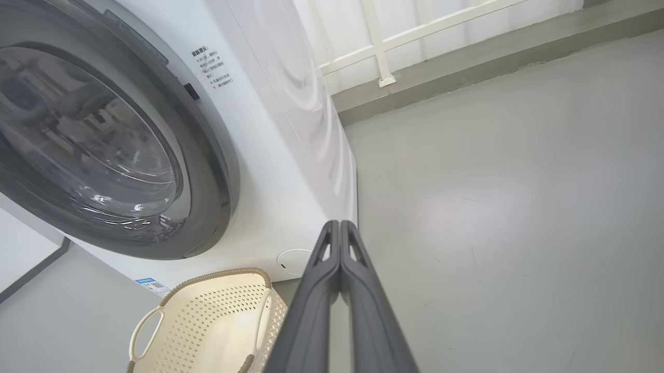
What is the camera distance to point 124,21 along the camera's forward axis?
0.876ft

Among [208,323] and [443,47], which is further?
[443,47]

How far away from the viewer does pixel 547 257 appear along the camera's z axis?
41.9 cm

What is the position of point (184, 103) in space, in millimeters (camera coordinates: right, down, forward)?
(-161, -90, 275)

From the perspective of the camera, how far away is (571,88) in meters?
0.716

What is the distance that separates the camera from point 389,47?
96.6 cm

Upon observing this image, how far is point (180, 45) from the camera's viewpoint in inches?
10.76

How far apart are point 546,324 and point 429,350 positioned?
17.3cm

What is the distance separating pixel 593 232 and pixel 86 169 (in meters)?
0.899

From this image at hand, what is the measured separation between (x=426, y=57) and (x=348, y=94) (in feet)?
1.195

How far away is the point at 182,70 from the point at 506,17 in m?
1.217

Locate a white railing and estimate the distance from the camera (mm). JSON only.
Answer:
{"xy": [378, 47], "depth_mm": 960}

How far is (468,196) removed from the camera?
1.904ft

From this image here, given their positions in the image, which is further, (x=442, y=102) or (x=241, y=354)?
(x=442, y=102)

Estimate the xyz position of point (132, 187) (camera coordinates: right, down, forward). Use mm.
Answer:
(-365, 4, 458)

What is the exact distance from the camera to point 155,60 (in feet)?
0.846

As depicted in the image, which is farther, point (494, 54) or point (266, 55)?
point (494, 54)

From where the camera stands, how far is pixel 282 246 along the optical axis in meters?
0.491
